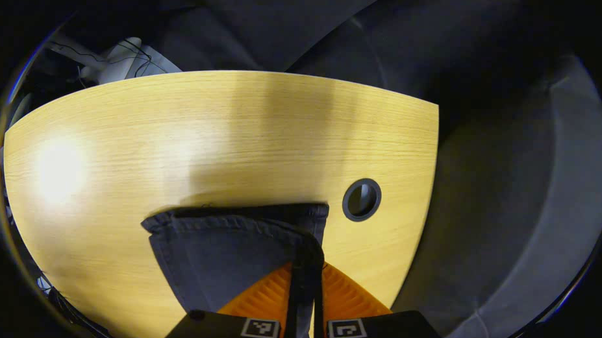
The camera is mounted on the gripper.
the point at (402, 41) distance from viewpoint: 302 mm
the point at (388, 286) distance from viewpoint: 331 mm
the point at (365, 316) distance from viewpoint: 68 mm
the point at (456, 127) distance from viewpoint: 246 mm
the point at (215, 156) distance from viewpoint: 194 mm
the point at (228, 170) distance from viewpoint: 200 mm
